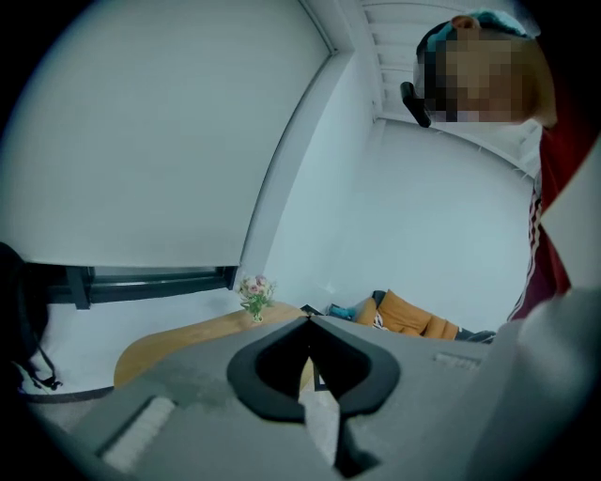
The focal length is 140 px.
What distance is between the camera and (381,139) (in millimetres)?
1483

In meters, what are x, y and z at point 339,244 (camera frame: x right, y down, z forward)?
(0.410, 0.033, 1.526)

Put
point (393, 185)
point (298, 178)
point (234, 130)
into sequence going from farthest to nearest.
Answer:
point (393, 185)
point (298, 178)
point (234, 130)

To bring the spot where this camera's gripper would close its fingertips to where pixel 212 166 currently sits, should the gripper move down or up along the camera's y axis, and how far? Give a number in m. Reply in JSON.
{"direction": "up", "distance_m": 0.402}

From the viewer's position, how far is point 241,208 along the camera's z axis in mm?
749

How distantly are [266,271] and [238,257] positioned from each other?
0.20 m

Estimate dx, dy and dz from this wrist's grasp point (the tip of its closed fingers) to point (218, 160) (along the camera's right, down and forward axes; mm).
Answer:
(-402, -438, 447)

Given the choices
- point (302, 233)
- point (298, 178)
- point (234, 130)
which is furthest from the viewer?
point (302, 233)

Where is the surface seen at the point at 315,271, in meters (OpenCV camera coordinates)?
(0.124, 0.269, 1.238)

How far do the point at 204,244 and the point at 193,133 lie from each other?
0.52 metres

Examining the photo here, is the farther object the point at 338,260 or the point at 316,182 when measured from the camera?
the point at 338,260

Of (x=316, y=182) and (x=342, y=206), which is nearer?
(x=316, y=182)

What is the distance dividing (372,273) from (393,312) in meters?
0.45

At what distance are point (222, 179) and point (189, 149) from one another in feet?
0.68

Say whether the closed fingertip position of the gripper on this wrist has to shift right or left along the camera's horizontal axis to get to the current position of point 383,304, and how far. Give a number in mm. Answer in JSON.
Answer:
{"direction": "right", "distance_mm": 785}

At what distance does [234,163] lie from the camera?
627 millimetres

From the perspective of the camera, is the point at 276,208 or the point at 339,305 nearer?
the point at 276,208

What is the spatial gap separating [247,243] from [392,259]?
1.39m

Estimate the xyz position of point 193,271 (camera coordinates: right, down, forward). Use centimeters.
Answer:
(-66.3, 18.6, 73.8)

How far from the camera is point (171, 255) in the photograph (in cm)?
51.9

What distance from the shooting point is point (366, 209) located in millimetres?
1535

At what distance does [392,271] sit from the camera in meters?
1.32

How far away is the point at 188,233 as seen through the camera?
0.56 metres

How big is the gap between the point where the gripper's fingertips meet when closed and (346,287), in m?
1.56

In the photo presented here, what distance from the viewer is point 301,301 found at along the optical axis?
3.933 feet

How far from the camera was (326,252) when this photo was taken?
4.244ft

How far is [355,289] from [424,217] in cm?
109.5
